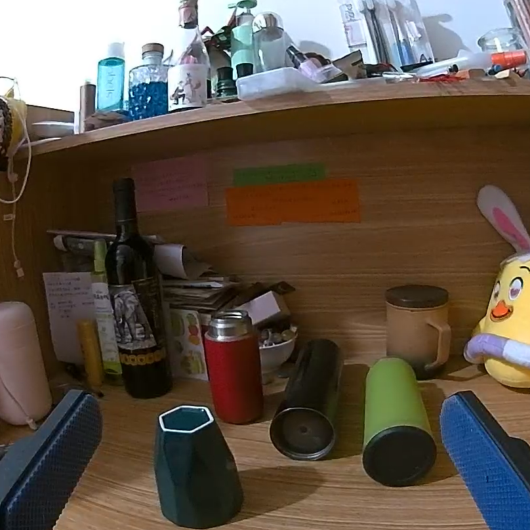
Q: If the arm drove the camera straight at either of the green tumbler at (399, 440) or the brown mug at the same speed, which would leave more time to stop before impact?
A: the brown mug
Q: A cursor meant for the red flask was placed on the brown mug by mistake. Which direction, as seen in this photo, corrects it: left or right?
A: left
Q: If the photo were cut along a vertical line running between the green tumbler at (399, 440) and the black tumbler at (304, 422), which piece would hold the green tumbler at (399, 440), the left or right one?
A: right
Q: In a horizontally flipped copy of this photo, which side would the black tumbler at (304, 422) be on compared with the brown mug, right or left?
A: right
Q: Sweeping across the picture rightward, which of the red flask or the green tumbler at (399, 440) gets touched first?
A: the red flask
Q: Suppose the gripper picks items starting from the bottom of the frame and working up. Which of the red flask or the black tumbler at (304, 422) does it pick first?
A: the black tumbler
